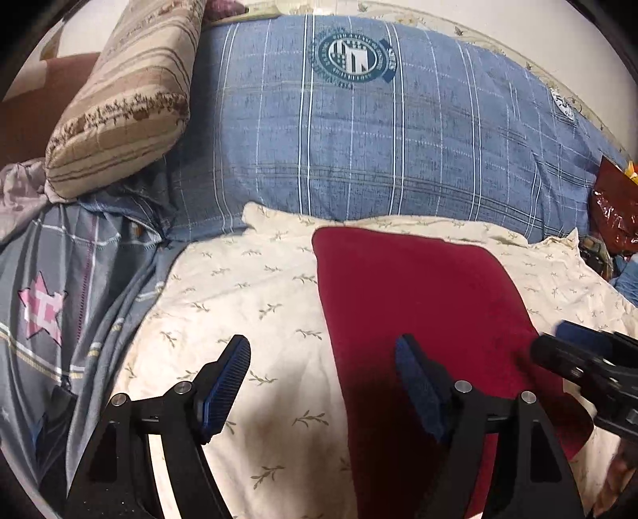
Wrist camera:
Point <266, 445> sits 5.7 in from the camera.
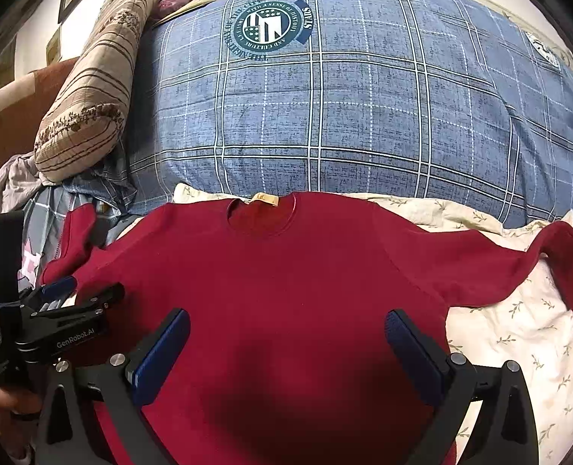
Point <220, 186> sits 14.2 in from the camera.
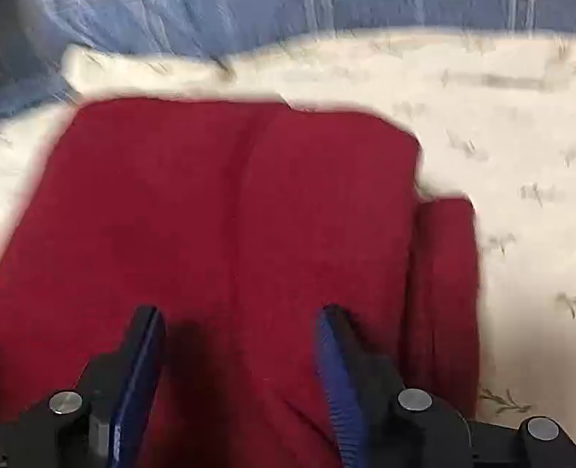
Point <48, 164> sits 6.2 in from the camera.
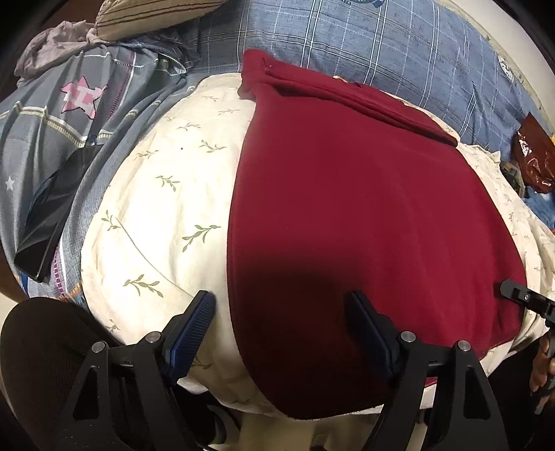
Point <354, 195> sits 6.0 in from the camera.
